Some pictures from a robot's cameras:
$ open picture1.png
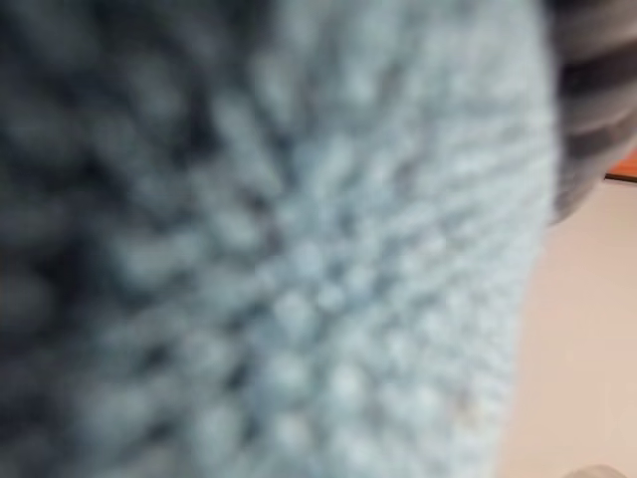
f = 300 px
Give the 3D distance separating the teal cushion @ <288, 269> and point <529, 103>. It comes to 2.0 inches.
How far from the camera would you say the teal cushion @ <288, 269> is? It's 1.5 inches away.
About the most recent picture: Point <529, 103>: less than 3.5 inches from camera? Yep.
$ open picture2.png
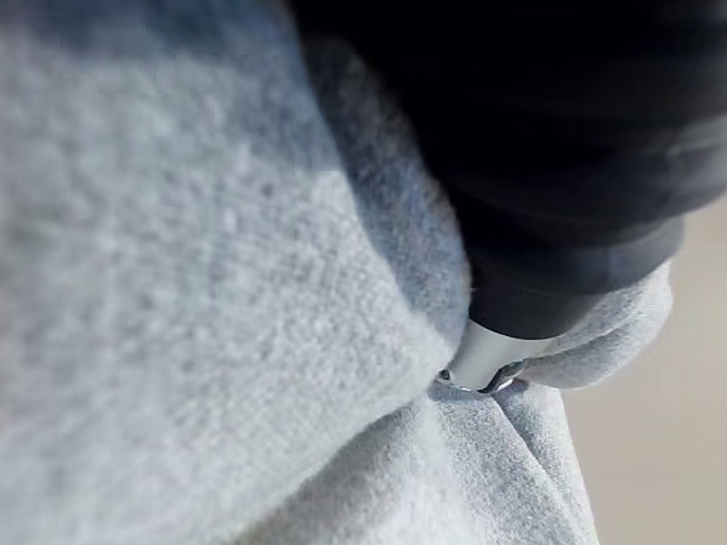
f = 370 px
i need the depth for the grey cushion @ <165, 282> The grey cushion @ <165, 282> sits about 1.8 inches away.
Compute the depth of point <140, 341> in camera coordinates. It's about 1.7 inches away.
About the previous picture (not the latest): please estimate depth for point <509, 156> It's 2.1 inches away.
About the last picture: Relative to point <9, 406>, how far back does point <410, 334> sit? Something like 1.1 inches.
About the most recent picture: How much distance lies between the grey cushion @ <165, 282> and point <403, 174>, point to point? Close to 1.4 inches.
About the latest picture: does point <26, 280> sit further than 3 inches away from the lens Nope.
